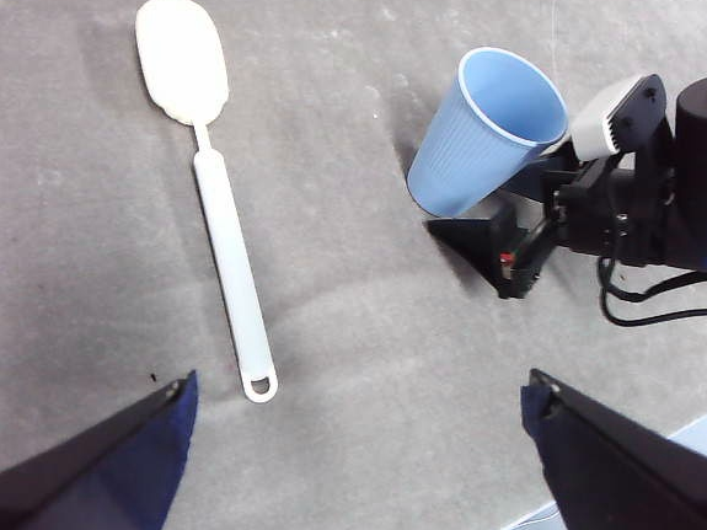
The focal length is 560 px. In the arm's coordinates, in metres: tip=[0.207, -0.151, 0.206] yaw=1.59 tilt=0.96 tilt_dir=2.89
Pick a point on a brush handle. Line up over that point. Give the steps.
Brush handle: at (256, 363)
Going straight down, the gripper lands at: (226, 518)
Offset right in the image ≈ 0.005 m
Offset up in the image ≈ 0.082 m
Image right, in the arm's axes = (cos(yaw), sin(yaw)) = (cos(1.59), sin(1.59)) = (-0.019, 1.000)
Image up, in the arm's axes = (-sin(yaw), cos(yaw)) = (-1.000, -0.019)
Move = offset right × image right + offset up × image up = 0.005 × (-0.019, 1.000) + 0.082 × (-1.000, -0.019) = (-0.082, 0.003) m
Goal = tip + move = (0.207, -0.151) + (-0.082, 0.003) = (0.125, -0.148) m
Length of the move = √((-0.082)² + 0.003²) = 0.082 m
Already lined up (within 0.02 m)? 0.082 ≥ 0.02, so no
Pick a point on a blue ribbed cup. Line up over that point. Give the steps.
Blue ribbed cup: at (502, 113)
Going straight down, the gripper lands at: (226, 518)
Offset right in the image ≈ 0.152 m
Offset up in the image ≈ 0.269 m
Image right, in the arm's axes = (cos(yaw), sin(yaw)) = (cos(1.59), sin(1.59)) = (-0.019, 1.000)
Image up, in the arm's axes = (-sin(yaw), cos(yaw)) = (-1.000, -0.019)
Move = offset right × image right + offset up × image up = 0.152 × (-0.019, 1.000) + 0.269 × (-1.000, -0.019) = (-0.272, 0.147) m
Goal = tip + move = (0.207, -0.151) + (-0.272, 0.147) = (-0.065, -0.004) m
Length of the move = √((-0.272)² + 0.147²) = 0.309 m
Already lined up (within 0.02 m)? 0.309 ≥ 0.02, so no
